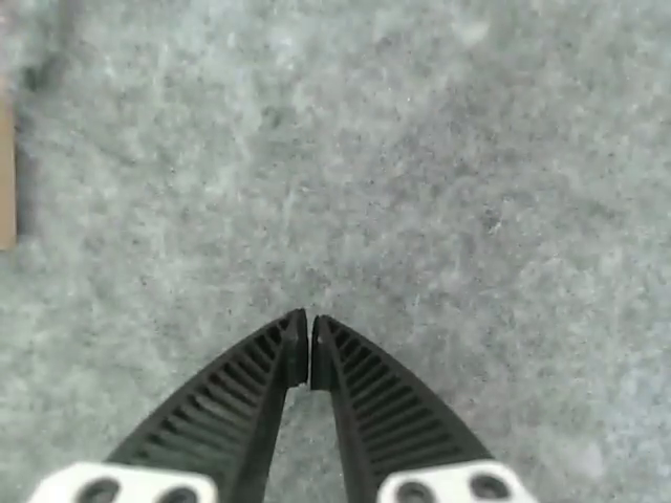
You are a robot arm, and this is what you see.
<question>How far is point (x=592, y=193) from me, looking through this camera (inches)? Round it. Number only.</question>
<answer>6</answer>
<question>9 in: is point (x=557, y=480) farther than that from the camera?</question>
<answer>No</answer>
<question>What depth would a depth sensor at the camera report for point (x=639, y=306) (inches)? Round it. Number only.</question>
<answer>6</answer>
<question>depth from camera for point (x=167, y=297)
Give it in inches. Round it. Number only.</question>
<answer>5</answer>
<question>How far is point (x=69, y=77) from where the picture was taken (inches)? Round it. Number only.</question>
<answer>5</answer>
